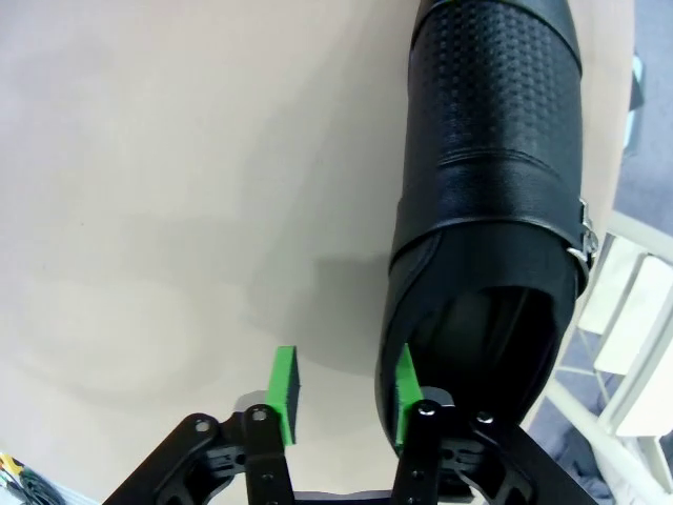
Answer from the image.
How far off is the spot at pixel (x=365, y=218) from whoever took this picture? No need to be exact.
Answer:
8 in
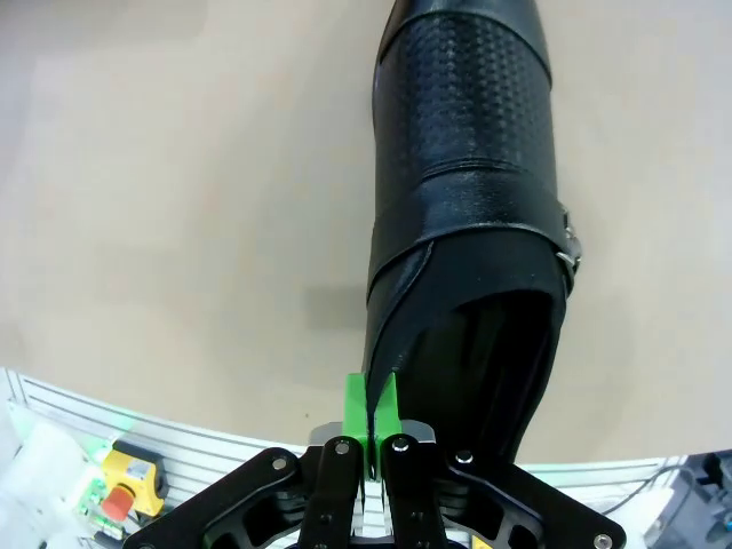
How far off is the spot at pixel (x=96, y=96) from whoever took this picture? No need to be exact.
Answer:
8 in
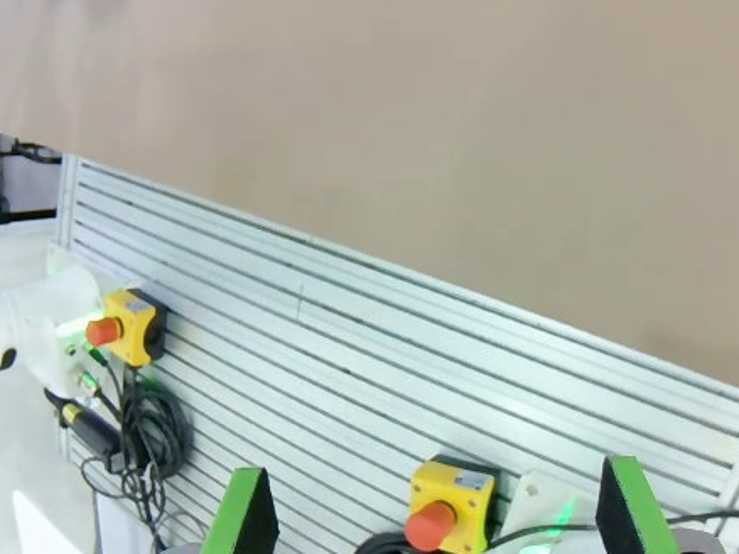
How far off is the spot at pixel (x=356, y=524) from whoever took this picture? No need to be exact.
Answer:
27 in
